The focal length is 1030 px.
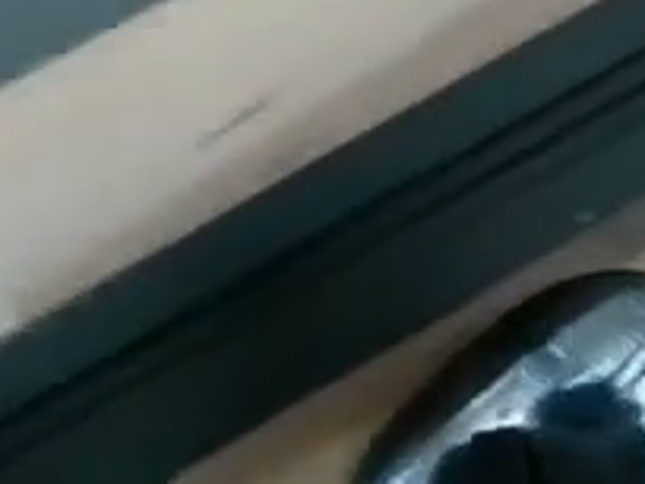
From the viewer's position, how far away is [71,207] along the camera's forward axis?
0.294 ft

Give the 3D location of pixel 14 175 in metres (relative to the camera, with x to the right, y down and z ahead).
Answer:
(-0.026, -0.005, 0.090)

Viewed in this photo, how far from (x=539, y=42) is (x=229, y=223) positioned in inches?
1.22

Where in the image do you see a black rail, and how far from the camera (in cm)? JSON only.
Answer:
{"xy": [355, 200], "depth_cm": 8.7}

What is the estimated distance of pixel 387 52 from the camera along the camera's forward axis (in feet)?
0.30

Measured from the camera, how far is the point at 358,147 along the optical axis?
8.7 cm

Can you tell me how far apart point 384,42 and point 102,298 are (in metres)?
0.03

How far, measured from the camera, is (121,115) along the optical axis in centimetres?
9.0

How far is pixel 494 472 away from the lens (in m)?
0.09

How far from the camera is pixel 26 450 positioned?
8.5cm

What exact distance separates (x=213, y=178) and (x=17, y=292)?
0.74 inches

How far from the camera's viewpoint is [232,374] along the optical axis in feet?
0.28

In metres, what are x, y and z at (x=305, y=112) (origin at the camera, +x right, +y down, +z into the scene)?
(-0.001, -0.011, 0.090)

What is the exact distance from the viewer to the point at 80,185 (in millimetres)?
90
